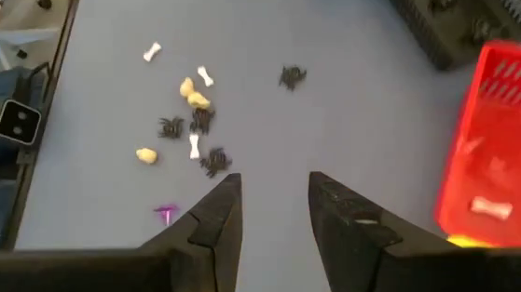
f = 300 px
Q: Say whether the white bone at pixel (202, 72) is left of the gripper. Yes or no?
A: yes
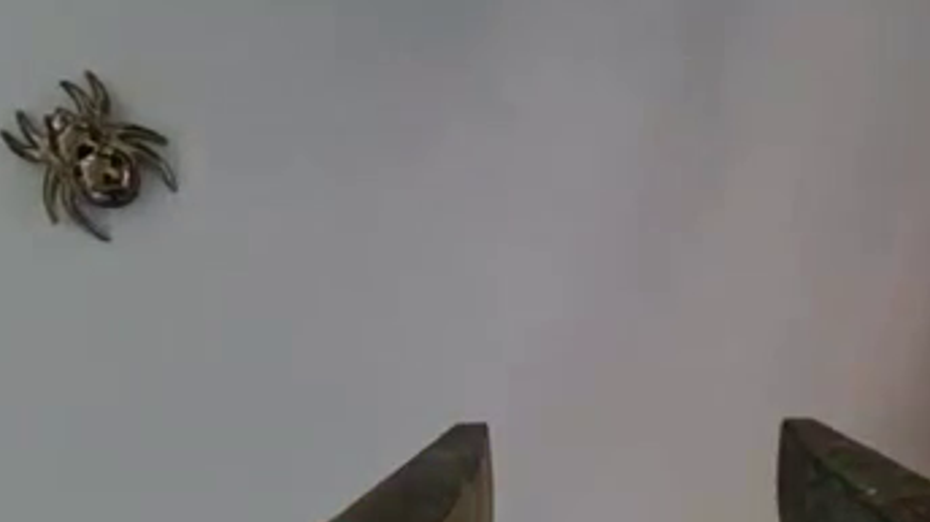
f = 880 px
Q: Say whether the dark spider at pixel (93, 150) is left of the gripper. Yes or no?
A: yes
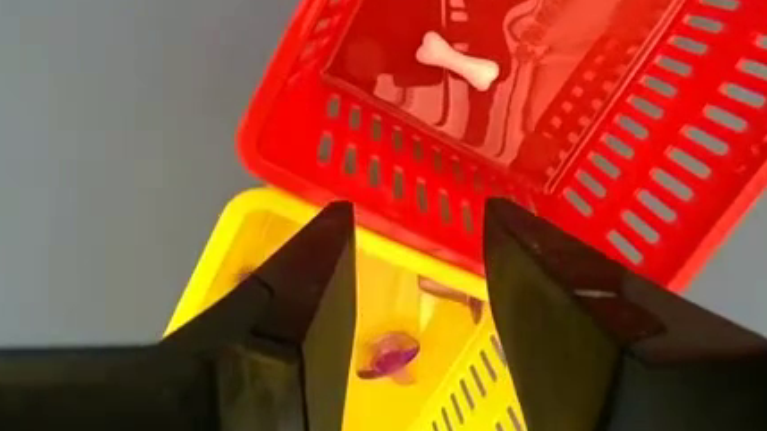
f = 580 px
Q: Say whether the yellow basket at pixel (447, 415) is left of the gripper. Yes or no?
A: no
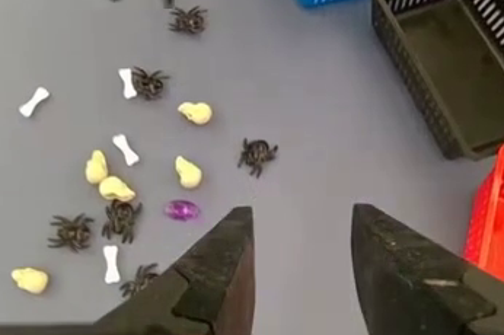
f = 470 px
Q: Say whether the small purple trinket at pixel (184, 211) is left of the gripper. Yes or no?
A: yes
